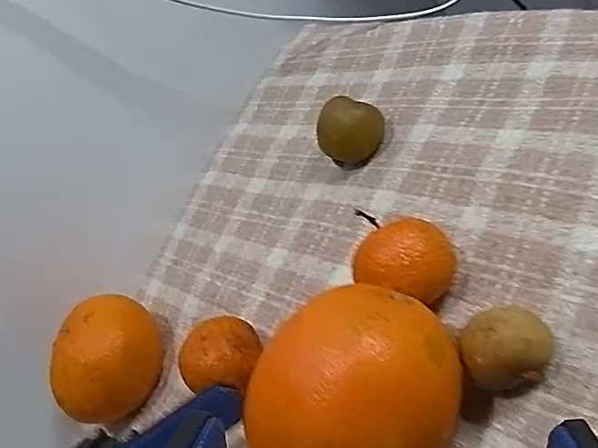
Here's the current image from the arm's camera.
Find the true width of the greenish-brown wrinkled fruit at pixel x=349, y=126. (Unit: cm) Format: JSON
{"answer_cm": 3.3}

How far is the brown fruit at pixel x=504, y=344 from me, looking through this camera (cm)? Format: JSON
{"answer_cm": 16.1}

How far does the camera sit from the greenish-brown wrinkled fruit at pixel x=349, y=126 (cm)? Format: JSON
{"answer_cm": 25.0}

